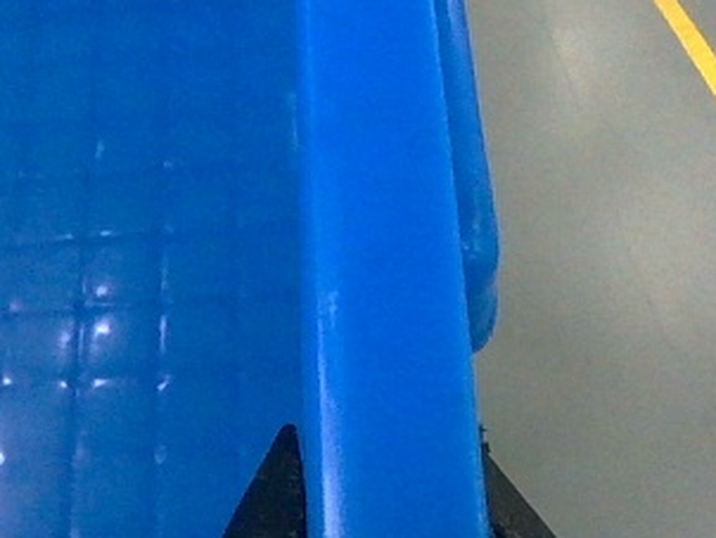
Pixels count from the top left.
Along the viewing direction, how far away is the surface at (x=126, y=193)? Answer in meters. 0.277m
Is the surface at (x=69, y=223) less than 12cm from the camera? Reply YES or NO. NO
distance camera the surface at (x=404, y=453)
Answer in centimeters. 8.1cm
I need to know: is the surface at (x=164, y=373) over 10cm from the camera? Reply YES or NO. YES
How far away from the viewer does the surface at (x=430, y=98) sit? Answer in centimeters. 9.9cm
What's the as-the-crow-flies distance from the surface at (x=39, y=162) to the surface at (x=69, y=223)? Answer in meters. 0.024m
